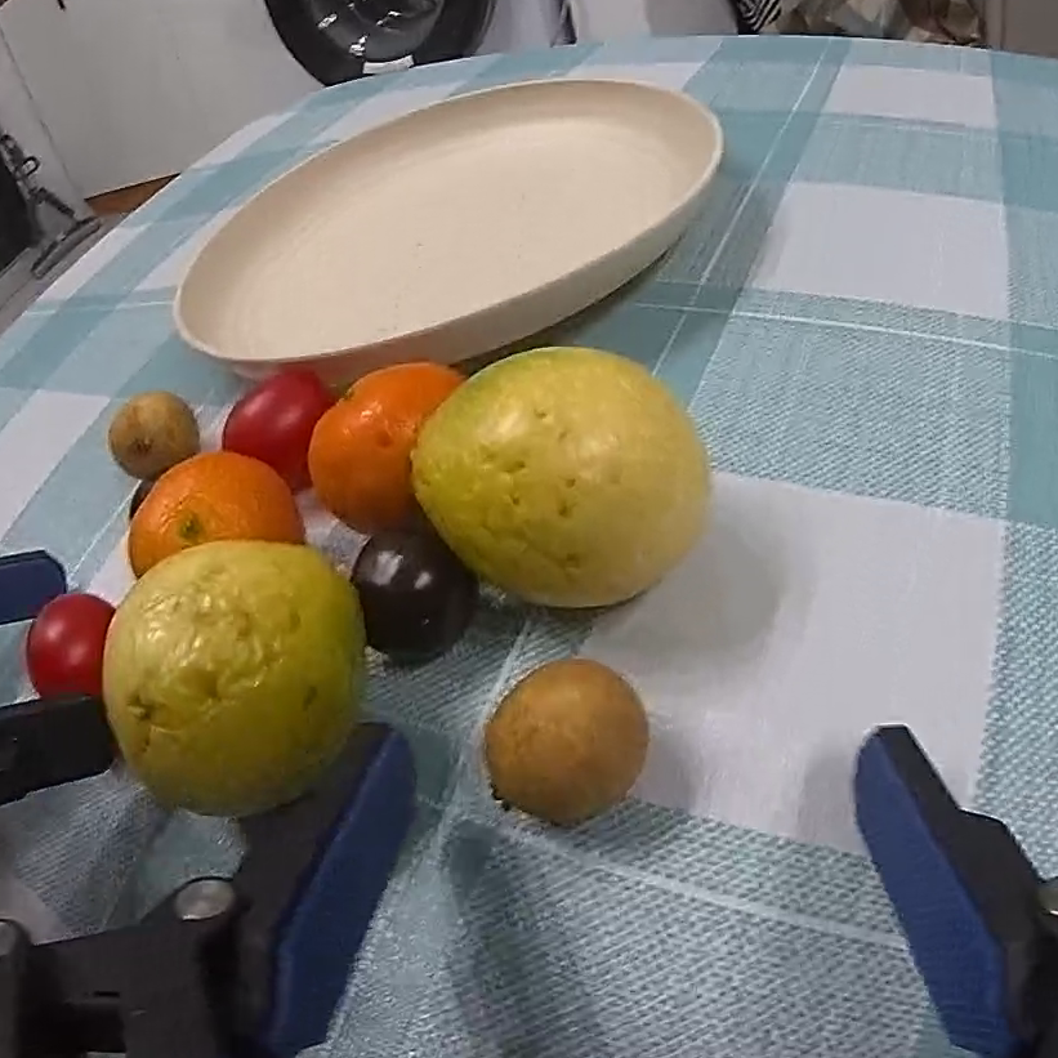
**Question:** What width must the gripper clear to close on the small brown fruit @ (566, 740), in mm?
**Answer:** 24 mm

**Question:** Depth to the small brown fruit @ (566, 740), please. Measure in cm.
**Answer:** 11 cm

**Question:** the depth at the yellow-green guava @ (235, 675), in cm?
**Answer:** 11 cm

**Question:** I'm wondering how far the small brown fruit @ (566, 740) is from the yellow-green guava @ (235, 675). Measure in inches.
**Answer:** 2 in

